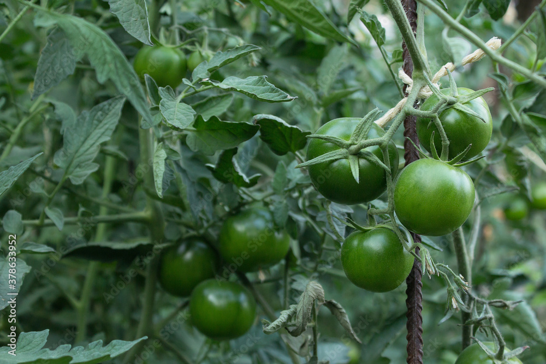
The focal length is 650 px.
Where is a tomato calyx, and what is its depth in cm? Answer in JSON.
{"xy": [351, 147], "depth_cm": 42.8}
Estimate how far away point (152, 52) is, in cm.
60.0
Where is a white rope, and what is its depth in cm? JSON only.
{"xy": [434, 80], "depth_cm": 47.1}
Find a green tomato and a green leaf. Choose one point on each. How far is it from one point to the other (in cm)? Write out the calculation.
Green tomato: pixel (340, 168), depth ≈ 43.7 cm
Green leaf: pixel (103, 58), depth ≈ 45.4 cm
Difference in the image plane ≈ 18.1 cm
Depth difference = 45.4 - 43.7 = 1.7 cm
Total distance = √(difference in the image plane² + depth difference²) = √(18.1² + 1.7²) = 18.2 cm
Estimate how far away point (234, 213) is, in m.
0.65
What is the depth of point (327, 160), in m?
0.43
